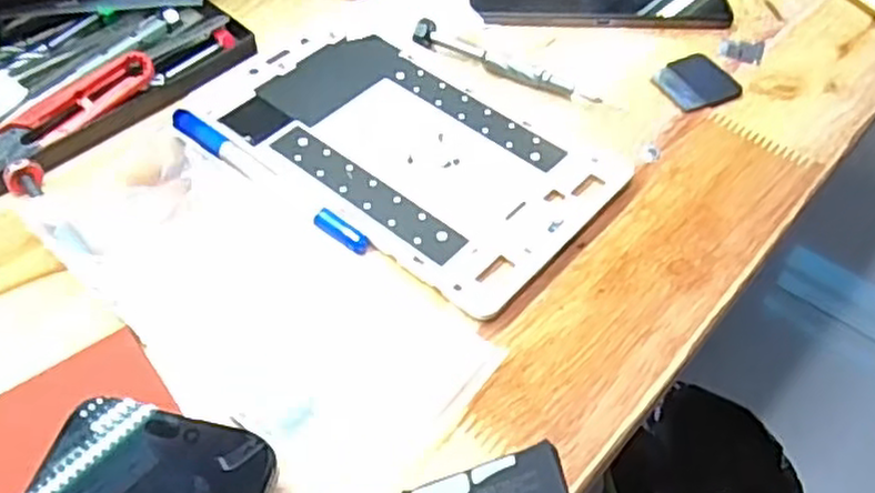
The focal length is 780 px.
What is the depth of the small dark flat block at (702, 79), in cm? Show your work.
Edges: (651, 79), (741, 92)
Actual size across the view ~ 5.2 cm
Size in pixels = sqrt((741 - 651)**2 + (92 - 79)**2) = 91 px
Distance = focal length * actual size / size in pixels = 780 * 5.2 / 91 = 44.6 cm
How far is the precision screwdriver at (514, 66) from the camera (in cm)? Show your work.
Edges: (417, 21), (602, 102)
Actual size across the view ~ 11.2 cm
Size in pixels = sqrt((602 - 417)**2 + (102 - 21)**2) = 202 px
Distance = focal length * actual size / size in pixels = 780 * 11.2 / 202 = 43.2 cm
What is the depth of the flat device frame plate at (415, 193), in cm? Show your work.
Edges: (281, 49), (559, 253)
Actual size across the view ~ 17.4 cm
Size in pixels = sqrt((559 - 281)**2 + (253 - 49)**2) = 345 px
Distance = focal length * actual size / size in pixels = 780 * 17.4 / 345 = 39.3 cm
